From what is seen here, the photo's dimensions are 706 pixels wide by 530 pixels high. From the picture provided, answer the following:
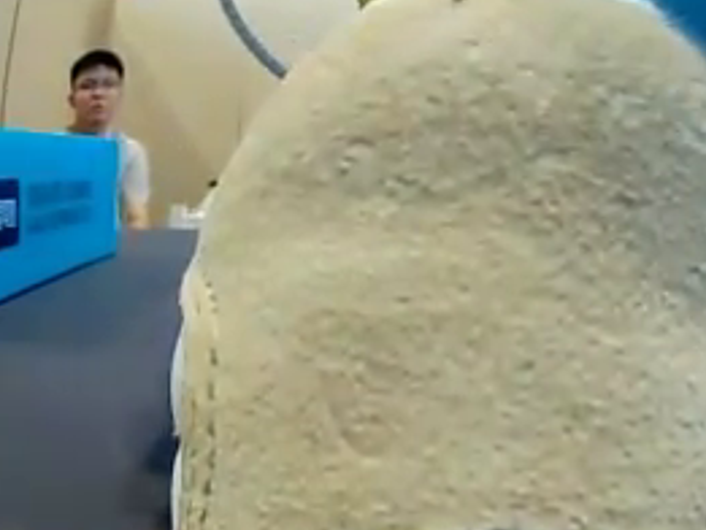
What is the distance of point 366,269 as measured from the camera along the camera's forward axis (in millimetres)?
49

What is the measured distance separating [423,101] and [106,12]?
3.117 meters

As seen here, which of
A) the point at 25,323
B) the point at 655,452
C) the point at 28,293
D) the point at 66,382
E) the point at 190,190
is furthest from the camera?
the point at 190,190

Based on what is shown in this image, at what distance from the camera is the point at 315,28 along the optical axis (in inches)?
88.89

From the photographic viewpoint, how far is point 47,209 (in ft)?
1.619

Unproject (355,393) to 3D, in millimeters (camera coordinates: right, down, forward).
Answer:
(0, 11, 48)

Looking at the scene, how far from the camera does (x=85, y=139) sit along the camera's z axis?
0.566 meters

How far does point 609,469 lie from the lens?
0.140 ft

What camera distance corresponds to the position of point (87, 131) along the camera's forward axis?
1693mm

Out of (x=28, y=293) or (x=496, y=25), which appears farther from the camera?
(x=28, y=293)

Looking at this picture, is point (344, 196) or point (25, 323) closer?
point (344, 196)

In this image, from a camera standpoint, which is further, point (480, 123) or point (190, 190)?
point (190, 190)

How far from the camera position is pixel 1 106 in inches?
85.71

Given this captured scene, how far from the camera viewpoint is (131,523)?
158 mm

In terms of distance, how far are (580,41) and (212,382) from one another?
0.155 ft

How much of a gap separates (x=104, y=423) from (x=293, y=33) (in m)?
2.309

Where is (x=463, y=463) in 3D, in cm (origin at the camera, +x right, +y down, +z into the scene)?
(0.9, 1.6, 4.5)

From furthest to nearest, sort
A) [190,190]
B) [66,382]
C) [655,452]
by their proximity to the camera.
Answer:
[190,190] > [66,382] > [655,452]

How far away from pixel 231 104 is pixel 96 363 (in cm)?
223.9

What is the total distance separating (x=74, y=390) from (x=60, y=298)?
0.701 feet

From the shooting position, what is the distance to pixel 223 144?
2.393m

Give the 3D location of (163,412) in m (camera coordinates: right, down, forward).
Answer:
(-0.087, 0.063, 0.242)

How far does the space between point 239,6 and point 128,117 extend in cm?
71.9
